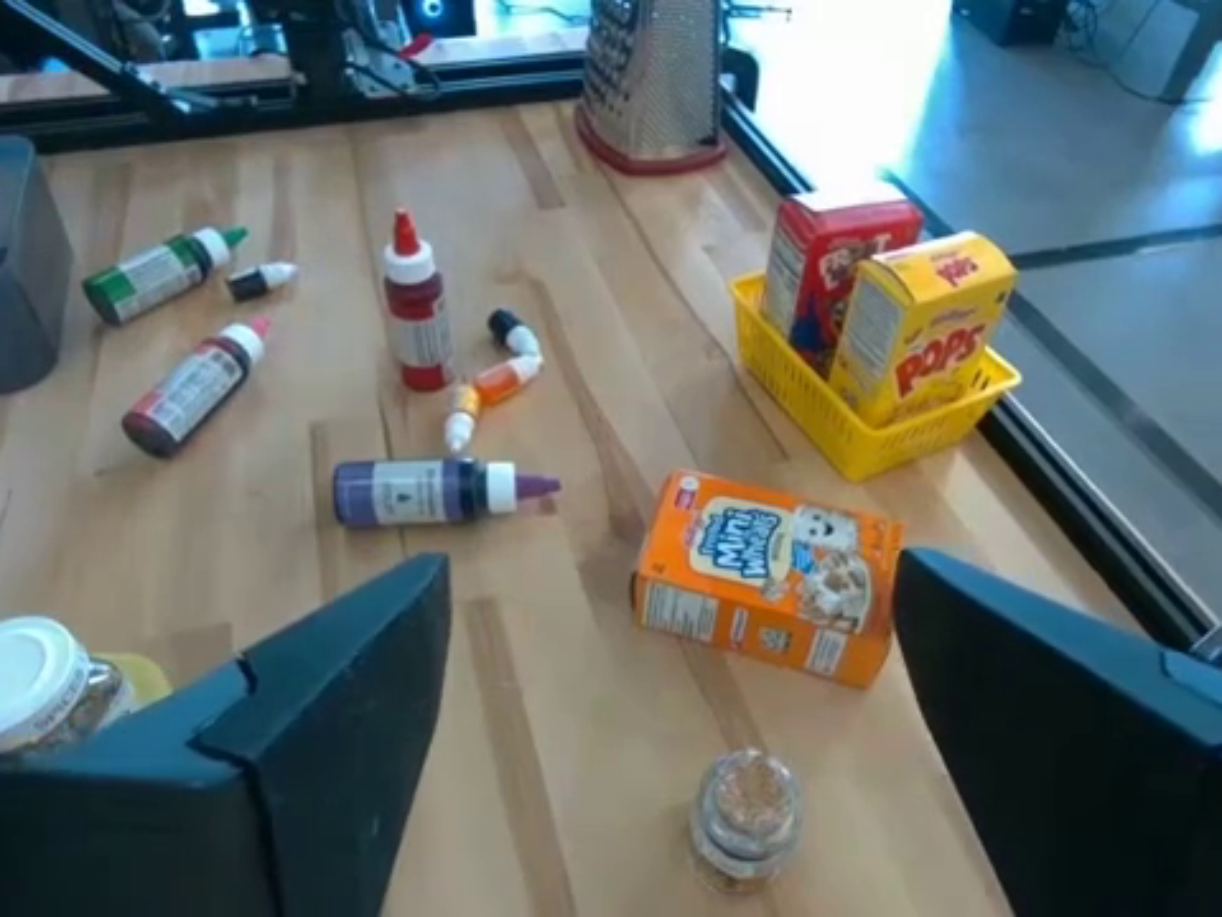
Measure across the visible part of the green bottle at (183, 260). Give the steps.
True size: about 11.9 cm
Endpoints: (96, 307), (242, 229)
Apparent size = sqrt((242 - 96)^2 + (307 - 229)^2) = 166 px
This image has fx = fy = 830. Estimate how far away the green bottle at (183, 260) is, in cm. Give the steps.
Depth = focal length * true size / apparent size = 830 * 11.9 / 166 = 59.5 cm
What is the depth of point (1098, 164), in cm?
257.6
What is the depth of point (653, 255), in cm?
64.7
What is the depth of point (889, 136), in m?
2.67
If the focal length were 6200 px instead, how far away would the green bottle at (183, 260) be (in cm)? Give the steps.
Depth = focal length * true size / apparent size = 6200 * 11.9 / 166 = 444.5 cm
